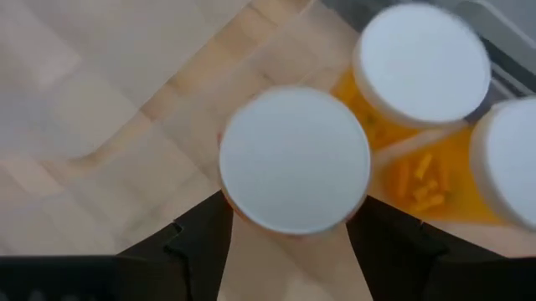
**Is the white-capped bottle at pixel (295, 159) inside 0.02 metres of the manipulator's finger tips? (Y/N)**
N

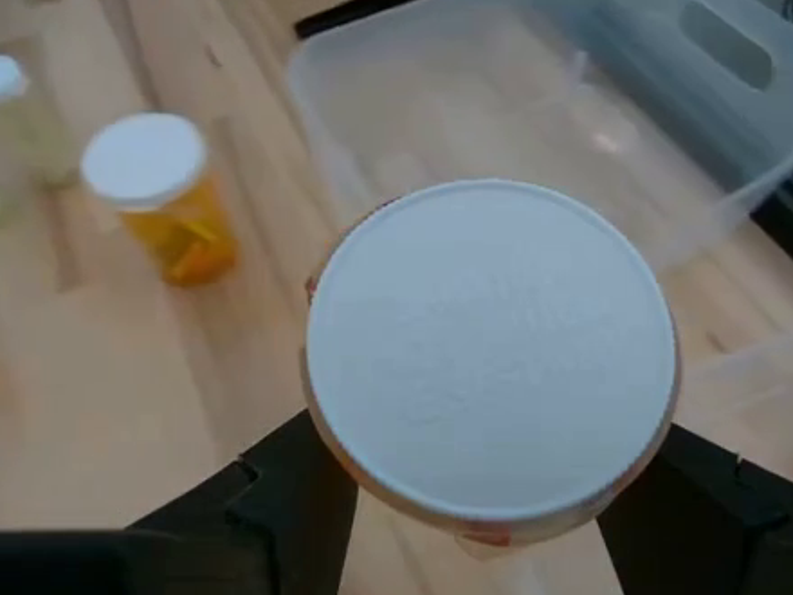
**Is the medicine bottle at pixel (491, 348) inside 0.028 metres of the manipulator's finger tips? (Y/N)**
N

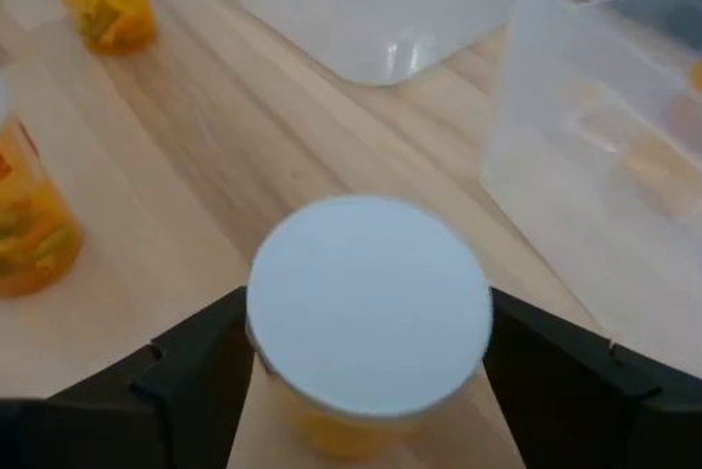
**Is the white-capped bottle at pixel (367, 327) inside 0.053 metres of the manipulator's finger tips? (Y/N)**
Y

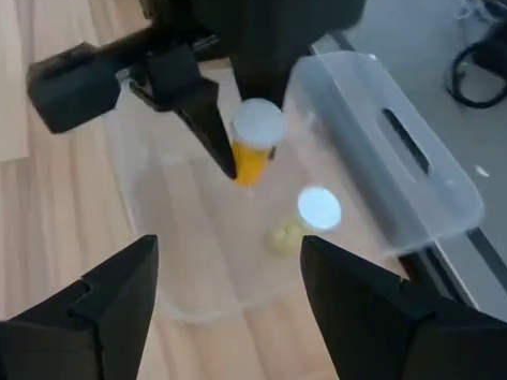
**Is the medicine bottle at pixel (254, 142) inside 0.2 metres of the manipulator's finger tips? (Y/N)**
Y

